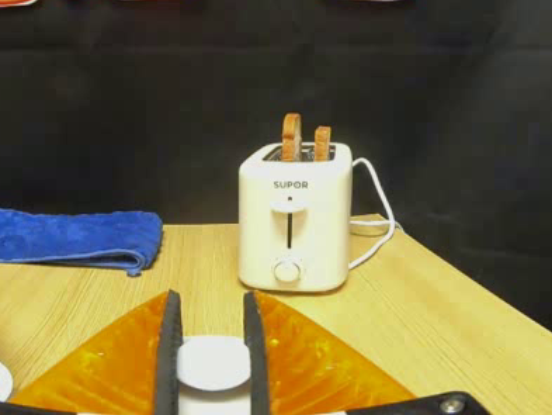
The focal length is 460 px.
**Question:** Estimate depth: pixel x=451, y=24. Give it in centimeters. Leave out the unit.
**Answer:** 57.9

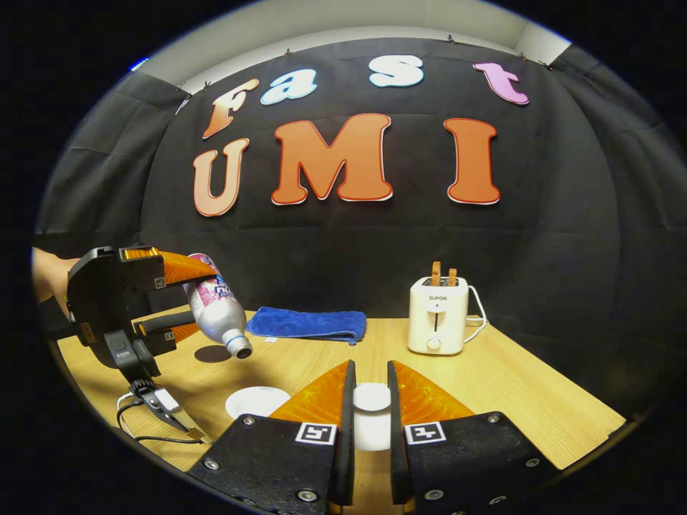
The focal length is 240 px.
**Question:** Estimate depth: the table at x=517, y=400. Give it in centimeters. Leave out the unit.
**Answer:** 19.8

